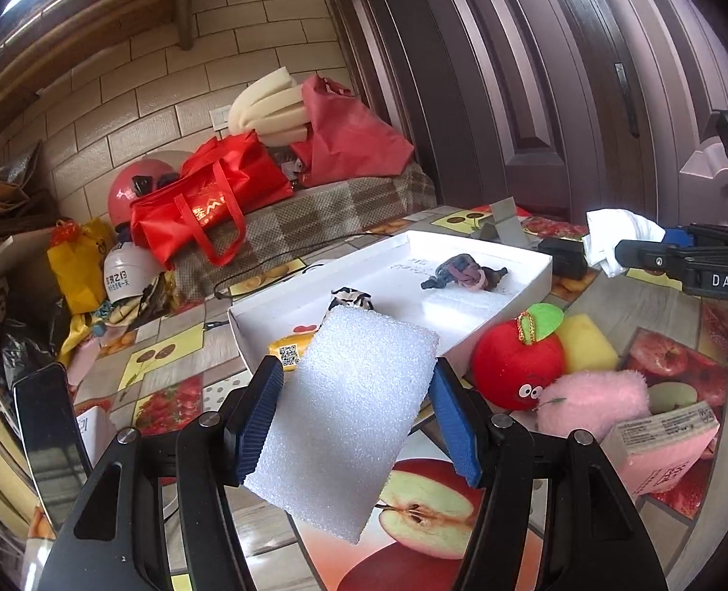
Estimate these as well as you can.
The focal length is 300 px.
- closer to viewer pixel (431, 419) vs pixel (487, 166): pixel (431, 419)
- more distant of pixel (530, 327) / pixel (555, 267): pixel (555, 267)
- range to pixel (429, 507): 130mm
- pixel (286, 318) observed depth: 363mm
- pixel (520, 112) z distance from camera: 610mm
